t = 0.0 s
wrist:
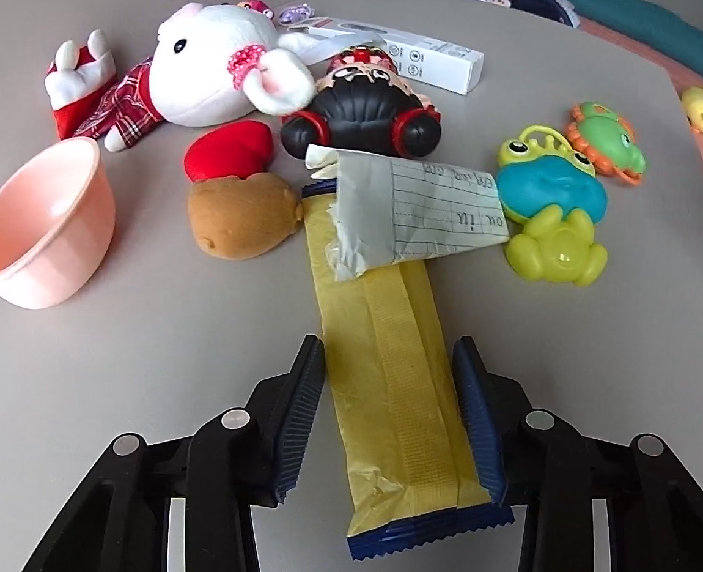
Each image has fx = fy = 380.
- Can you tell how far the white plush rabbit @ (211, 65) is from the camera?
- Its depth is about 160 millimeters.
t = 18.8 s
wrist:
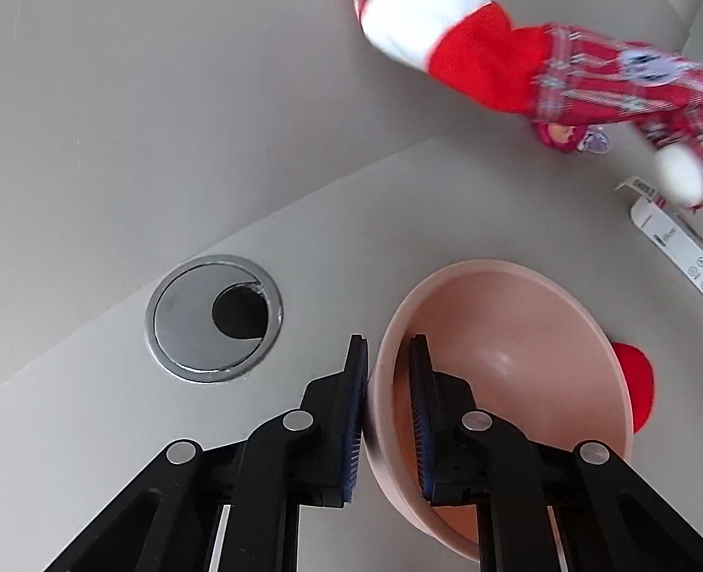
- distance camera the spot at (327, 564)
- 112 millimeters or so.
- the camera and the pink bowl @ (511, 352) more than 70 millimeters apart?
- yes
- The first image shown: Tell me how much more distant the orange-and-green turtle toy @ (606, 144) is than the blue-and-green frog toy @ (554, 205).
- It's 25 millimeters farther away.
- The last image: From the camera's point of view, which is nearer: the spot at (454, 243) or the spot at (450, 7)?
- The spot at (450, 7), I think.
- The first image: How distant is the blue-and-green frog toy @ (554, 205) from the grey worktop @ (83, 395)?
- My estimate is 206 millimeters.
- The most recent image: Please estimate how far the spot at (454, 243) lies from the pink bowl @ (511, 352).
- Looks like 93 millimeters.
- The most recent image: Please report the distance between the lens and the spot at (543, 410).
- Around 117 millimeters.
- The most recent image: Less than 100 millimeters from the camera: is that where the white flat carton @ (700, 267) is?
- no
